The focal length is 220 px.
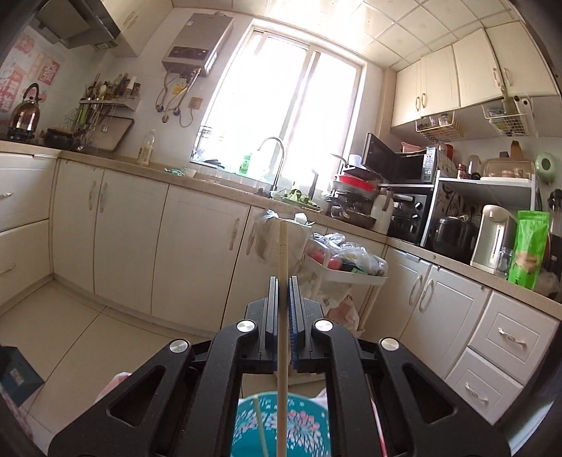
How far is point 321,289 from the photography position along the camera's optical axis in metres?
0.80

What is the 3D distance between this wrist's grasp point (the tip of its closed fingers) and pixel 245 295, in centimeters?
90.4

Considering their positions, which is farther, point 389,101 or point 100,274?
point 389,101

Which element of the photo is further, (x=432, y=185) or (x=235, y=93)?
(x=235, y=93)

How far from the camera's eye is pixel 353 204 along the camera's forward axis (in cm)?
116.1

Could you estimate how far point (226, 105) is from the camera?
137.9 centimetres

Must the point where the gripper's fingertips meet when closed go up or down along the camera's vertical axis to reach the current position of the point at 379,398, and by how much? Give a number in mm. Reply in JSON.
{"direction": "down", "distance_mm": 23}

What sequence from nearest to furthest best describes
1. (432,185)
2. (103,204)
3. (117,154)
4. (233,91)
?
(103,204), (432,185), (117,154), (233,91)

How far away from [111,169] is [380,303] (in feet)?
4.85

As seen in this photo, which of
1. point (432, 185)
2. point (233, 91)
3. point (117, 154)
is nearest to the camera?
point (432, 185)

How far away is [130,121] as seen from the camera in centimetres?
113.2

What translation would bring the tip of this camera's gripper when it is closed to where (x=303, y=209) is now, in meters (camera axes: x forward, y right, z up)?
(0.803, 0.104, 0.116)

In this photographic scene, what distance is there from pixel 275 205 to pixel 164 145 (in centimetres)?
94.1

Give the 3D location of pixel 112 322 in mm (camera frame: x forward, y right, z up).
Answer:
(778, -853, -482)

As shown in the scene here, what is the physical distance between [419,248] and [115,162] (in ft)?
4.78

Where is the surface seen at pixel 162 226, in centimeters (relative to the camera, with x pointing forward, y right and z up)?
(85.1, -51.4, 0.8)

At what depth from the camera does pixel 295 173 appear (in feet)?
5.12

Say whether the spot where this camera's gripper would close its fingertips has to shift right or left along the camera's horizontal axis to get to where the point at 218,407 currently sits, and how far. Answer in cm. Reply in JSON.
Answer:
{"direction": "left", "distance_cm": 1.6}

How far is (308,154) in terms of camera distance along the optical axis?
5.139 feet

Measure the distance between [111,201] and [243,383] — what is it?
1.02m

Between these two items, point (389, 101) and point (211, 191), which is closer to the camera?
point (211, 191)

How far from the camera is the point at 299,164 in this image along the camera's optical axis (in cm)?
156.2

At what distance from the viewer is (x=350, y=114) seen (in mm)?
1584

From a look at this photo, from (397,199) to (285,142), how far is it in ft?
2.94

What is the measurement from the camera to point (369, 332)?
0.99 metres

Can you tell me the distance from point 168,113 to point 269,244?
118.9 cm

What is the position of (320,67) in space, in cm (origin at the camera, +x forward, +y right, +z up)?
(148.3, 36.3, 140.6)
